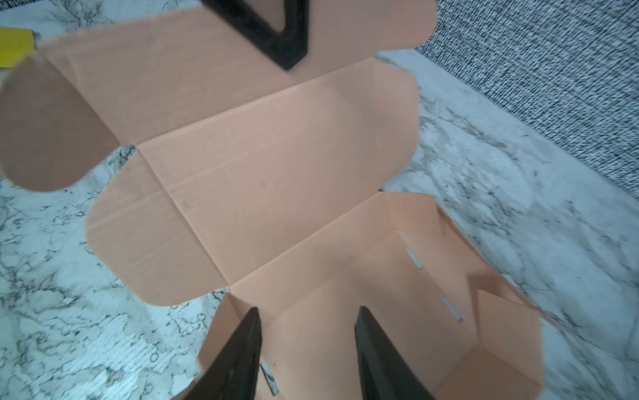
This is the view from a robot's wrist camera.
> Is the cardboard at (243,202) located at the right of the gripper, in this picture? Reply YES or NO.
NO.
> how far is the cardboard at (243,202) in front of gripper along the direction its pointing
53 mm forward.
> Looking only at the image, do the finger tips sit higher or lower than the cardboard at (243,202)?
Lower.
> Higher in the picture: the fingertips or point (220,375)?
The fingertips.
